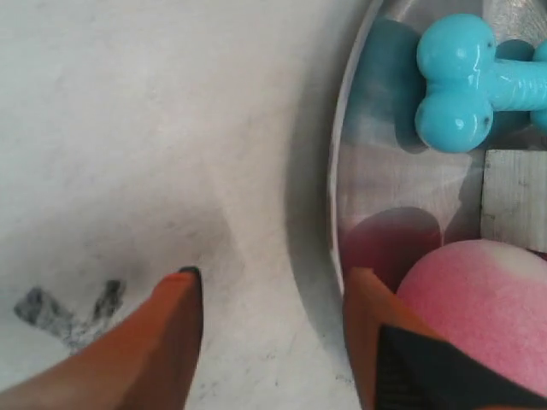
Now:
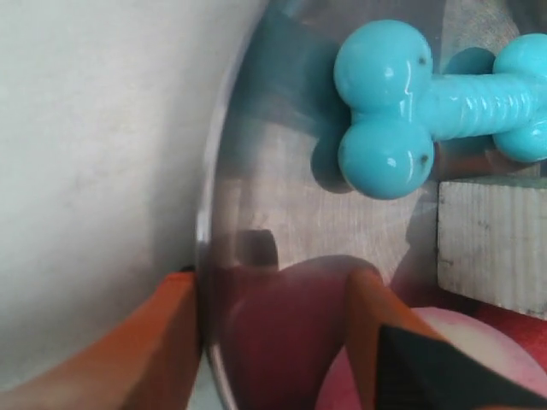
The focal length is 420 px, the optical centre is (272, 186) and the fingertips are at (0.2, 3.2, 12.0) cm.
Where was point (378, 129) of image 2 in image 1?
[450, 97]
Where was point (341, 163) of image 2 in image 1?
[418, 125]
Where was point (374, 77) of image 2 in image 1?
[450, 56]
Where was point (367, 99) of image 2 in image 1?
[443, 73]
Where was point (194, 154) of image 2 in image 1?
[317, 107]
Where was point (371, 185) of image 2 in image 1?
[442, 141]
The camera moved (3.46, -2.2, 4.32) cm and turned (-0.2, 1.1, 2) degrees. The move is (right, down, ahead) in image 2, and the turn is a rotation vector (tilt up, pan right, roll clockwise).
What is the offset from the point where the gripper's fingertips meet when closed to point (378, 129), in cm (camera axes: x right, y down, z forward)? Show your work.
Same point in image 1: (450, 97)
Lens distortion: small
Without the rotation = (450, 97) rotated by (0.2, -1.1, -2) degrees = (437, 90)
Parallax in x = 437 − 378 = 59 px
Pixels from centre = 437 − 272 = 165 px
Depth = (focal length × move right − pixels from centre × move ahead) ÷ parallax = (420 × 3.46 − 165 × 4.32) ÷ 59 = (1453.2 − 712.8) ÷ 59 = 740.4 ÷ 59 = 12.5 cm
Right of the camera = (x − centre x) × depth ÷ focal length = (378 − 272) × 12.5 ÷ 420 = 3.2 cm
Down from the camera = (y − centre y) × depth ÷ focal length = (129 − 186) × 12.5 ÷ 420 = -1.7 cm
From the fingertips = (right, down, depth) − fingertips = (3.2, -1.7, 12.5) − (0.2, 3.2, 12.0) = (3.0, -4.9, 0.5) cm
If I closed now, would that point be between the fingertips? no
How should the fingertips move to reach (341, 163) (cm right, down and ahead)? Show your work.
Same point in image 1: (418, 125)
Lens distortion: small
Without the rotation = (418, 125) rotated by (0.2, -1.1, -2) degrees = (407, 119)
Parallax in x = 407 − 341 = 66 px
Pixels from centre = 407 − 272 = 135 px
Depth = (focal length × move right − pixels from centre × move ahead) ÷ parallax = (420 × 3.46 − 135 × 4.32) ÷ 66 = (1453.2 − 583.2) ÷ 66 = 870 ÷ 66 = 13.2 cm
Right of the camera = (x − centre x) × depth ÷ focal length = (341 − 272) × 13.2 ÷ 420 = 2.2 cm
Down from the camera = (y − centre y) × depth ÷ focal length = (163 − 186) × 13.2 ÷ 420 = -0.7 cm
From the fingertips = (right, down, depth) − fingertips = (2.2, -0.7, 13.2) − (0.2, 3.2, 12.0) = (2.0, -3.9, 1.2) cm
If I closed now, would that point be between the fingertips? no
